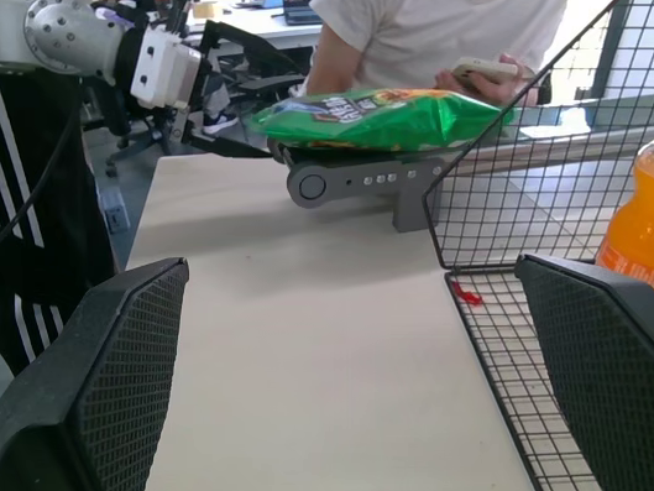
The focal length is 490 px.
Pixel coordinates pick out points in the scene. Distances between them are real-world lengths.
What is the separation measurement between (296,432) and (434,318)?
5.20 inches

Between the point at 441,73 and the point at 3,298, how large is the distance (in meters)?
0.797

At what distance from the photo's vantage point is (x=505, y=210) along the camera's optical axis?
475 millimetres

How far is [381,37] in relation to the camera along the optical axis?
0.866 meters

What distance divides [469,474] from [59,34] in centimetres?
39.5

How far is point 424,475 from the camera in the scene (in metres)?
0.247

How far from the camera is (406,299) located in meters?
0.366

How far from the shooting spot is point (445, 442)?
26.3cm

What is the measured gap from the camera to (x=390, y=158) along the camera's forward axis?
42.0cm

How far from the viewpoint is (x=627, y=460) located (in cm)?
7.1

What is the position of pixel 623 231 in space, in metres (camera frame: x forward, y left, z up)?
(0.293, -0.174, 0.008)

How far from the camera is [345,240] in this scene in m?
0.442

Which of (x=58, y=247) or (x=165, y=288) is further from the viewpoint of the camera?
(x=58, y=247)

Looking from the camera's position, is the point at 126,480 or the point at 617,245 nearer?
the point at 126,480

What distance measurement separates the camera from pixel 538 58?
3.079 ft

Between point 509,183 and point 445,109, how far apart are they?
0.154 meters

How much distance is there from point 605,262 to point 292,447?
0.221 m

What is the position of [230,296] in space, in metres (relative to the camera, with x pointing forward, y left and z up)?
(0.374, 0.074, -0.039)

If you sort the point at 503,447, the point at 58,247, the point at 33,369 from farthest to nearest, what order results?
the point at 58,247
the point at 503,447
the point at 33,369

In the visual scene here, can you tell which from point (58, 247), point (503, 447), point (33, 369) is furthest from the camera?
point (58, 247)

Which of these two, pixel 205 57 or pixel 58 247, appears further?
pixel 58 247

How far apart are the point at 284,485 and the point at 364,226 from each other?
0.263m

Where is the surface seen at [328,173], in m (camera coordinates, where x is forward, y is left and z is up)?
(0.405, -0.001, 0.060)
